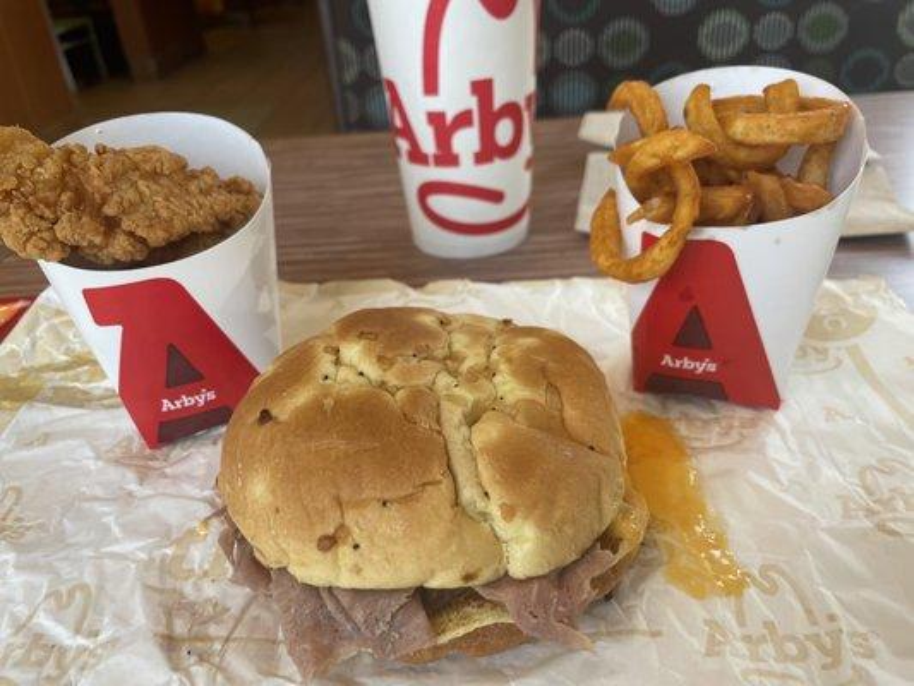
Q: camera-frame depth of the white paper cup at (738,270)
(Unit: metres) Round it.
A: 0.38 metres
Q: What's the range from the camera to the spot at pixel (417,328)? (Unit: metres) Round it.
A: 0.38 metres
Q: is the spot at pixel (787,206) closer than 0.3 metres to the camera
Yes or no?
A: No
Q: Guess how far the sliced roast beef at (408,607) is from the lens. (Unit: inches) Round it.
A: 13 inches
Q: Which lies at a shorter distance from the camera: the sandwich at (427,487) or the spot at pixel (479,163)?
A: The sandwich at (427,487)
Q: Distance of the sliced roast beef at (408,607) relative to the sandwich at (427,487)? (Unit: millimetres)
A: 33 millimetres
